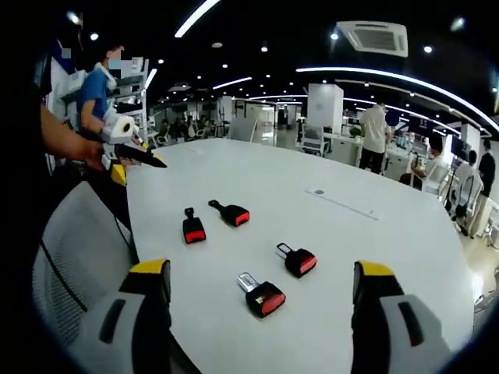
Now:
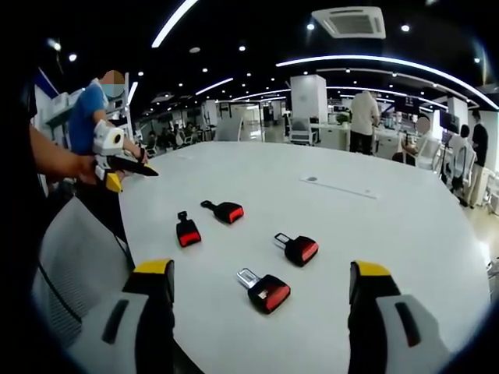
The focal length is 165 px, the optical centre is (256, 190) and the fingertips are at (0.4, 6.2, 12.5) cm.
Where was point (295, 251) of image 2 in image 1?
[295, 262]
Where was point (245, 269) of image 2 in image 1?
[245, 273]
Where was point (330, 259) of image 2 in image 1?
[327, 274]
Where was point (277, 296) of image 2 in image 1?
[272, 302]
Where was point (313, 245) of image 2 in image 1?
[312, 258]
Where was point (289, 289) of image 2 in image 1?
[284, 297]
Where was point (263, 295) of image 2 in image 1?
[260, 300]
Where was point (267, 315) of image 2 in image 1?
[261, 319]
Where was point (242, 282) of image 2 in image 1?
[241, 285]
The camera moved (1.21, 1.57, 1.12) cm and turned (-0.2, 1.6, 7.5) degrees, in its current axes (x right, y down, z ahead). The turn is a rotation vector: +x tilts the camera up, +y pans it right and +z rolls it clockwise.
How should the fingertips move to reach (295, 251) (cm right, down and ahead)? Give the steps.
Match in image 1: (295, 262)
Lens distortion: small
Corrected for the turn = (295, 262) rotated by (0.2, -1.6, -7.5) degrees = (299, 255)
Parallax in x = 299 − 295 = 4 px, too small to triangulate
Depth ≈ 26.3 cm
Right of the camera ≈ 6.8 cm
Down from the camera ≈ 10.3 cm
Offset = (right, down, depth) − fingertips = (6.8, 10.3, 26.3) − (0.4, 6.2, 12.5) = (6.4, 4.1, 13.8) cm
Is that point where the fingertips would close? no
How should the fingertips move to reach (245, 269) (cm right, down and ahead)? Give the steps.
Match in image 1: (245, 273)
Lens distortion: small
Corrected for the turn = (245, 273) rotated by (0.2, -1.6, -7.5) degrees = (251, 273)
Parallax in x = 251 − 245 = 6 px, too small to triangulate
Depth ≈ 26.4 cm
Right of the camera ≈ -1.9 cm
Down from the camera ≈ 13.6 cm
Offset = (right, down, depth) − fingertips = (-1.9, 13.6, 26.4) − (0.4, 6.2, 12.5) = (-2.3, 7.4, 13.9) cm
Is that point where the fingertips would close? no
